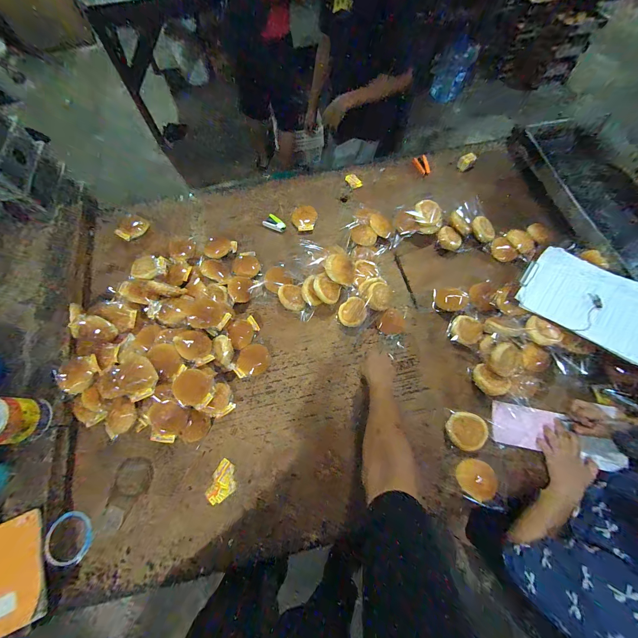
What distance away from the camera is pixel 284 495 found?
69.4 cm

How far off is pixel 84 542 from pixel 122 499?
11.9 cm

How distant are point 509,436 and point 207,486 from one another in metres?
0.80

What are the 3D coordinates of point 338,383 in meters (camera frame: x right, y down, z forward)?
(0.055, 0.188, 0.789)

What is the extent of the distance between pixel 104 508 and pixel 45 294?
632mm

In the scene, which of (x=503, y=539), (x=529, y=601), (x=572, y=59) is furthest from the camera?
(x=572, y=59)

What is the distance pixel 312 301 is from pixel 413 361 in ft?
1.16

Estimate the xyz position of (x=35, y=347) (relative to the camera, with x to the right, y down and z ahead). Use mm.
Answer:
(-832, 83, 798)

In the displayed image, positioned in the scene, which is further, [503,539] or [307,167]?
[307,167]

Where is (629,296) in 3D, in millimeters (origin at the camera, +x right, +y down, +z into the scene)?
(820, -60, 719)

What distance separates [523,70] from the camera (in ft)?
3.47

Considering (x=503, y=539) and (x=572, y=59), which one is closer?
(x=503, y=539)

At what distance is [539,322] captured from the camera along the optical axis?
746 millimetres

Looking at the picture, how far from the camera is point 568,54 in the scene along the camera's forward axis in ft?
3.32

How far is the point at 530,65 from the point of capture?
41.21 inches

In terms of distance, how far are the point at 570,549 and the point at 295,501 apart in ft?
2.04

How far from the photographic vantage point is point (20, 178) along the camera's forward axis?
75.9 centimetres

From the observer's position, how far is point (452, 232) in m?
0.94

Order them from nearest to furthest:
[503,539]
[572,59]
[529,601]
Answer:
[529,601] → [503,539] → [572,59]

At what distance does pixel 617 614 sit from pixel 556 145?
54.55 inches

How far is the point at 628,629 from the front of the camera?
0.47 m

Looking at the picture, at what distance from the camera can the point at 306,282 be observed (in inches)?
33.44
